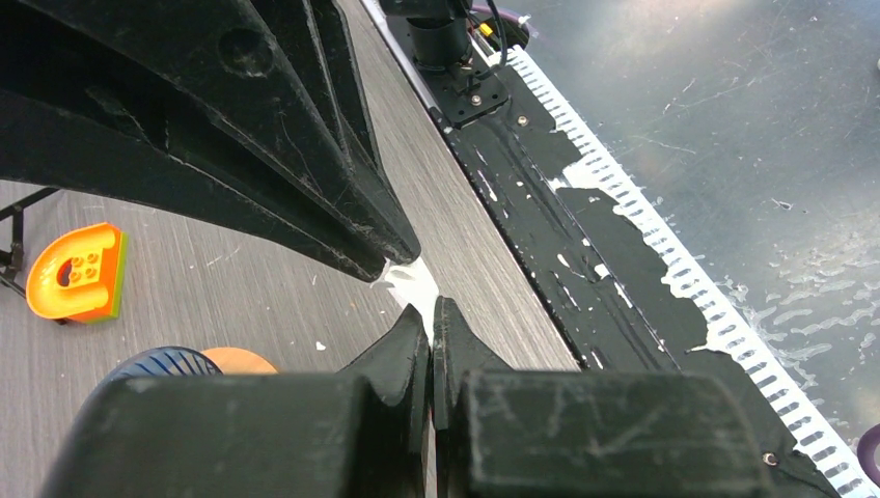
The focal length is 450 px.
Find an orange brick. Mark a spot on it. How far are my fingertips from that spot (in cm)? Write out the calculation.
Where the fingertips would meet: pixel (432, 305), depth ≈ 14.9 cm
Orange brick: pixel (76, 272), depth ≈ 43.4 cm
Forward = object depth - fingertip depth = 43.4 - 14.9 = 28.5 cm
Right of the fingertips ≈ -35.3 cm
Down from the fingertips ≈ 0.2 cm
Straight-line distance = sqrt(forward^2 + right^2 + down^2) = sqrt(28.5^2 + (-35.3)^2 + 0.2^2) = 45.4 cm
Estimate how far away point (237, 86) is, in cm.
7.8
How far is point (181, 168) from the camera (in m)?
0.09
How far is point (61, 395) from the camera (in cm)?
41.9
